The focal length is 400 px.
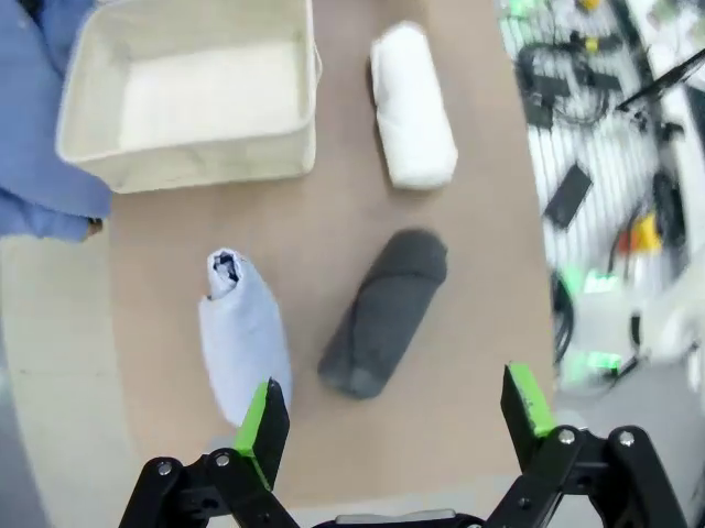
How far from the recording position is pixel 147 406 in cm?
45.3

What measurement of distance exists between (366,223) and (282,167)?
0.13 m

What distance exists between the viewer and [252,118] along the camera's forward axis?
0.49 m

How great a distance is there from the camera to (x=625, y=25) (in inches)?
29.99

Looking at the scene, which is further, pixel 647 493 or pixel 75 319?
pixel 75 319

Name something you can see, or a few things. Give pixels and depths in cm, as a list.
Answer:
- light blue cone towel (243,336): 32.8 cm
- table (475,320): 50.8 cm
- cream box (187,100): 48.2 cm
- white roll (414,109): 44.3 cm
- dark grey roll (384,314): 42.3 cm

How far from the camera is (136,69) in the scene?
0.48 meters

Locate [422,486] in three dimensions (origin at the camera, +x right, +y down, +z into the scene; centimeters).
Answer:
(9.9, 30.2, 49.1)

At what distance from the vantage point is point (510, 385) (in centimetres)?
12.4

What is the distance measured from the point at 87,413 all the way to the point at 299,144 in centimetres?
144.5

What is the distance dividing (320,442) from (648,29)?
3.989 feet

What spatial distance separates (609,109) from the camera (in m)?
0.73

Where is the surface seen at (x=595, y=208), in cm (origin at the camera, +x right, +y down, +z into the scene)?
(49.8, -12.4, 70.3)

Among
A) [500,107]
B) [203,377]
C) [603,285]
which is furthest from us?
[603,285]

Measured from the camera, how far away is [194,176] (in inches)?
17.59

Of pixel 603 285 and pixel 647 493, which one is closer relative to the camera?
pixel 647 493

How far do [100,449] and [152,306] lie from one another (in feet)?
4.08

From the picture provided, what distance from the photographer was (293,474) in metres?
0.47
